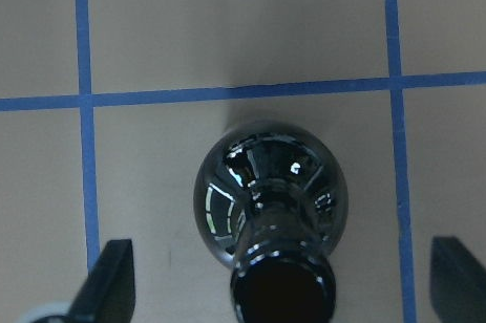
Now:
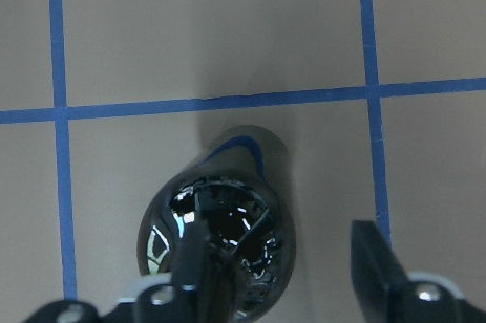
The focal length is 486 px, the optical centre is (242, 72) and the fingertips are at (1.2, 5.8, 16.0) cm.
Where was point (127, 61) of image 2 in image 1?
[152, 49]
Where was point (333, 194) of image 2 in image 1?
[355, 183]
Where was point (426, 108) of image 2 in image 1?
[449, 100]
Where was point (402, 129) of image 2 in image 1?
[425, 121]
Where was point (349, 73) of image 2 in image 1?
[372, 64]
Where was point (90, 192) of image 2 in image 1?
[115, 178]
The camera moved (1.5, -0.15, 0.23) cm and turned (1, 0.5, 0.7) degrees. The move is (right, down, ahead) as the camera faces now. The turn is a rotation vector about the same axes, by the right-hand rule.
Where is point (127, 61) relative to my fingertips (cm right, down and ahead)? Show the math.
In image 1: (152, 49)
Lens distortion: small
With the camera's turn undone = (152, 49) rotated by (-1, -0.5, -0.7) degrees = (147, 59)
Parallax in x = 147 - 127 = 20 px
Pixels from centre = 147 - 242 = -95 px
Depth = (focal length * move right - pixels from centre * move ahead) / parallax = (486 * 1.5 - (-95) * 0.23) / 20 = (729 - (-21.85)) / 20 = 750.85 / 20 = 37.5 cm
Right of the camera = (x - centre x) * depth / focal length = (127 - 242) * 37.5 / 486 = -8.9 cm
Down from the camera = (y - centre y) * depth / focal length = (61 - 72) * 37.5 / 486 = -0.8 cm
Offset = (right, down, depth) - fingertips = (-8.9, -0.8, 37.5) - (1.2, 5.8, 16.0) = (-10.1, -6.6, 21.5) cm
Is that point where the fingertips would close? no
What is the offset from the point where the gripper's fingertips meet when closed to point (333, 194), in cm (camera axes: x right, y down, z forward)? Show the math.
In image 1: (355, 183)
Lens distortion: small
With the camera's turn undone = (355, 183) rotated by (-1, -0.5, -0.7) degrees = (352, 190)
Parallax in x = 352 - 333 = 19 px
Pixels from centre = 352 - 242 = 110 px
Depth = (focal length * move right - pixels from centre * move ahead) / parallax = (486 * 1.5 - 110 * 0.23) / 19 = (729 - 25.3) / 19 = 703.7 / 19 = 37.0 cm
Right of the camera = (x - centre x) * depth / focal length = (333 - 242) * 37.0 / 486 = 6.9 cm
Down from the camera = (y - centre y) * depth / focal length = (194 - 72) * 37.0 / 486 = 9.3 cm
Offset = (right, down, depth) - fingertips = (6.9, 9.3, 37.0) - (1.2, 5.8, 16.0) = (5.7, 3.5, 21.0) cm
Is that point where the fingertips would close? no
